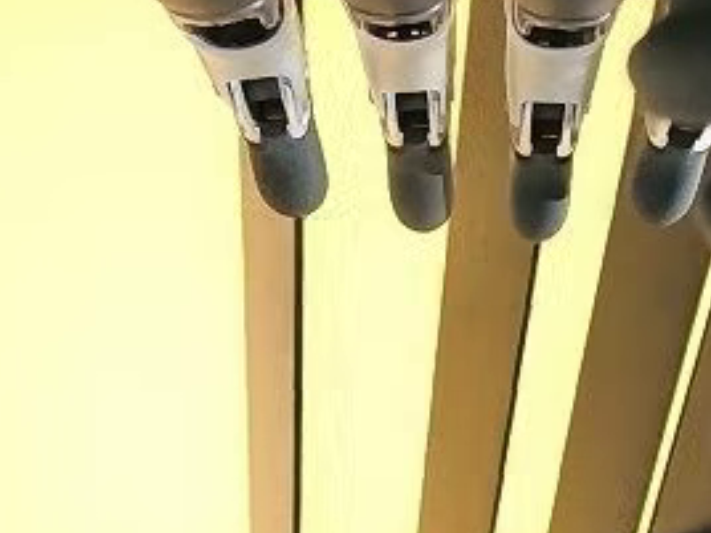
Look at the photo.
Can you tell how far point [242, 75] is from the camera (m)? 0.147
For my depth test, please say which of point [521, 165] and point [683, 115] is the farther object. point [521, 165]
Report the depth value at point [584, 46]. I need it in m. 0.148
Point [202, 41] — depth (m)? 0.138
